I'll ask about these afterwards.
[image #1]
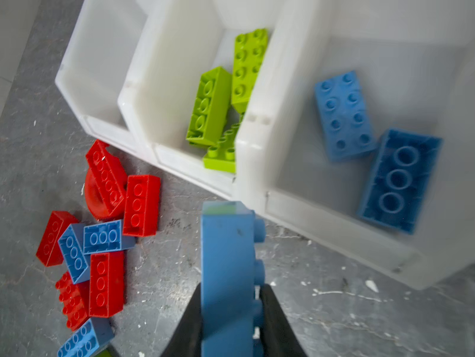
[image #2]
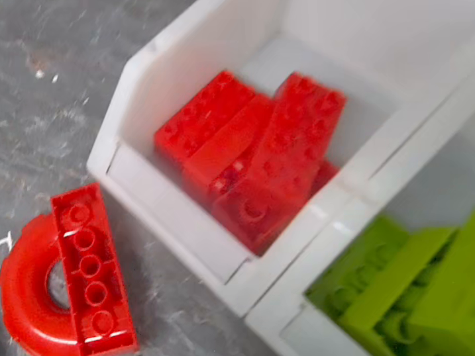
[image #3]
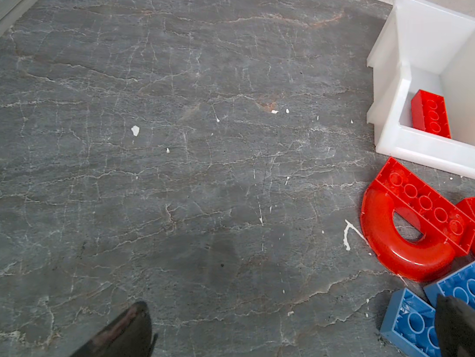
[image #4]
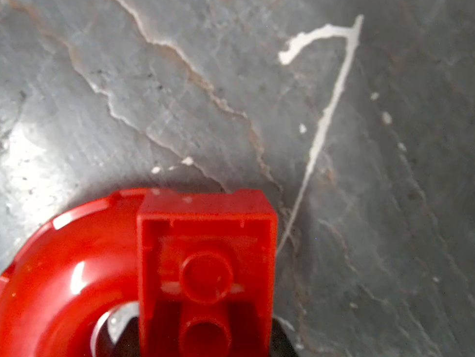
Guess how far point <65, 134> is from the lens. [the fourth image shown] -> approximately 9.0 centimeters
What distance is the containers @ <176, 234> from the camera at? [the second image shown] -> approximately 24.2 centimeters
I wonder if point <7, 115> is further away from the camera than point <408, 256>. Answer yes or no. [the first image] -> yes
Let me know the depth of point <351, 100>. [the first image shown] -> approximately 15.7 centimeters
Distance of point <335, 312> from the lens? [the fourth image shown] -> approximately 11.3 centimeters
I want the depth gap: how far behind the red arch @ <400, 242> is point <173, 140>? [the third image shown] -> approximately 5.1 centimeters
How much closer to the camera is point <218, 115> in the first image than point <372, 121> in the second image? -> 14.5 centimeters
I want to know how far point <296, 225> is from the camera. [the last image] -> approximately 10.4 centimeters
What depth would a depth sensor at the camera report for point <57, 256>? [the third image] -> approximately 23.3 centimeters
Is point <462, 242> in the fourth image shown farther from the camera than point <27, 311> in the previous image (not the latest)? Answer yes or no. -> no
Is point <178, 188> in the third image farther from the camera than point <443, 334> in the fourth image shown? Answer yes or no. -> yes
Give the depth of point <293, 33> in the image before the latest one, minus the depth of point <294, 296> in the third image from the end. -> 14.2 centimeters
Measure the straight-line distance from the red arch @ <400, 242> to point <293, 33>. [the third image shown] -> approximately 27.0 centimeters
